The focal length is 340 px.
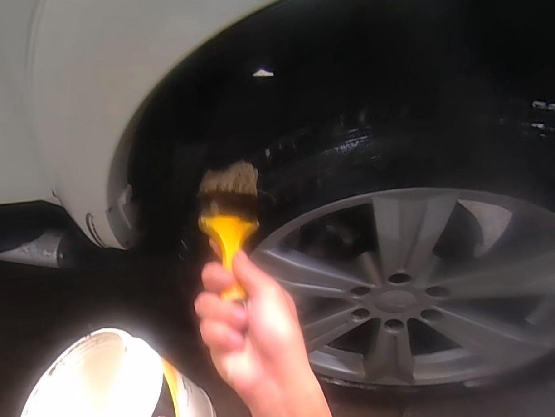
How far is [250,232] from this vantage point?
35.4 cm

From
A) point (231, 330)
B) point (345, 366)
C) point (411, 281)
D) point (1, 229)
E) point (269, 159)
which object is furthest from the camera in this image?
point (345, 366)

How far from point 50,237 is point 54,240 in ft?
0.03

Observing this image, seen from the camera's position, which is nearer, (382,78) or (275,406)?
(275,406)

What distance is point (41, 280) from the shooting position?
1011mm

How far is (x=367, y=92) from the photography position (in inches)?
27.23

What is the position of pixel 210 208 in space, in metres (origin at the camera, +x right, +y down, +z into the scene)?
(-0.071, 0.000, 0.364)

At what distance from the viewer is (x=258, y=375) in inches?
10.01

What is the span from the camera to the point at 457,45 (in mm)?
556

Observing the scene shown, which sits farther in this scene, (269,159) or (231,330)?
(269,159)

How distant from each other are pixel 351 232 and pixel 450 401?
54.2 cm

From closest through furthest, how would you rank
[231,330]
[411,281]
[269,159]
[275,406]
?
[275,406] → [231,330] → [269,159] → [411,281]

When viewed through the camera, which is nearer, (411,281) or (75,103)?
(75,103)

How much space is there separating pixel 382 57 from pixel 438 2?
0.12 m

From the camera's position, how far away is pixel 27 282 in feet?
3.29

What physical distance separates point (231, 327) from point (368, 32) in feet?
1.97

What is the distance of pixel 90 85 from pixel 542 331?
0.77 metres

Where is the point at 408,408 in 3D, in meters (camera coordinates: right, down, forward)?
(0.304, 0.462, 0.795)

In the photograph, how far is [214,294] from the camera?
298 millimetres

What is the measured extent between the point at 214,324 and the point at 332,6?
0.62 m

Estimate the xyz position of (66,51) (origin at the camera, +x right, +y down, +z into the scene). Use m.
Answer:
(-0.234, -0.174, 0.380)

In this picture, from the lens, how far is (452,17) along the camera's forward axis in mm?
539

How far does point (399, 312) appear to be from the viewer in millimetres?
611
